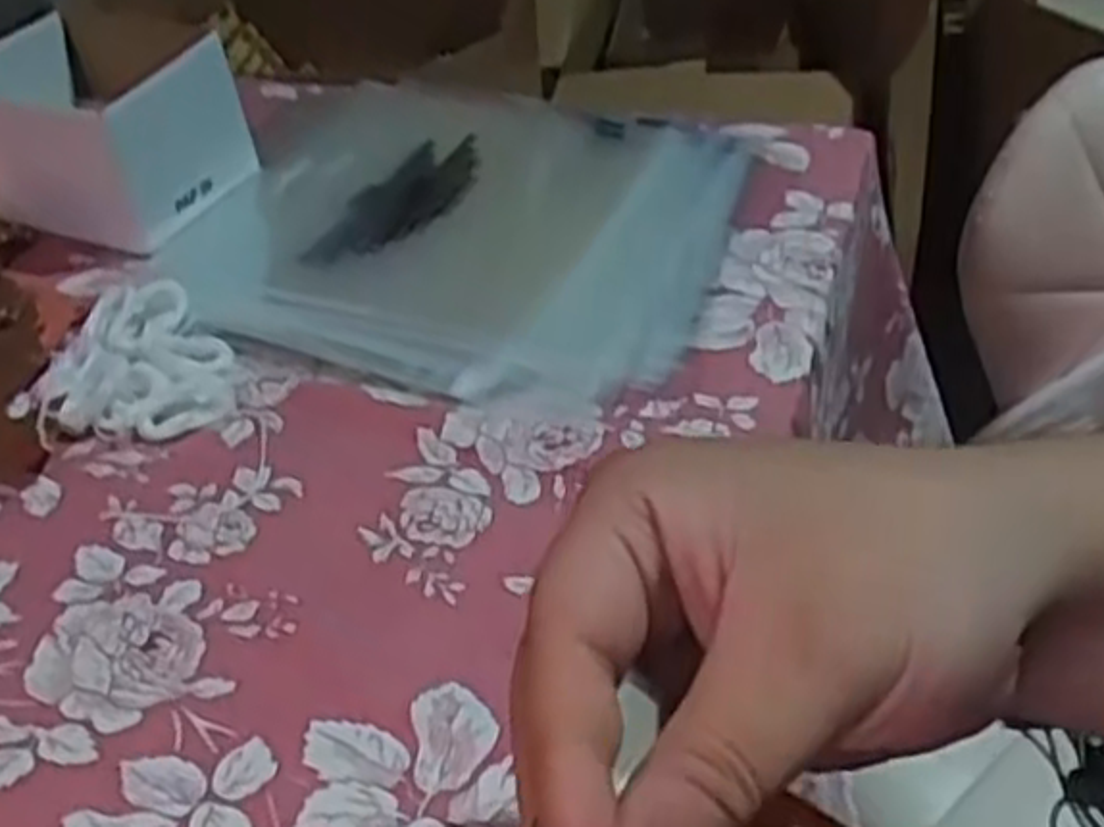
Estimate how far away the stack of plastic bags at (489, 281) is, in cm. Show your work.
Endpoints: (179, 231), (699, 319)
True size ≈ 25.6 cm
Apparent size = √((699 − 179)² + (319 − 231)²) = 527 px
Focal length ≈ 1260 px
Depth = focal length × true size / apparent size = 1260 × 25.6 / 527 = 61.2 cm
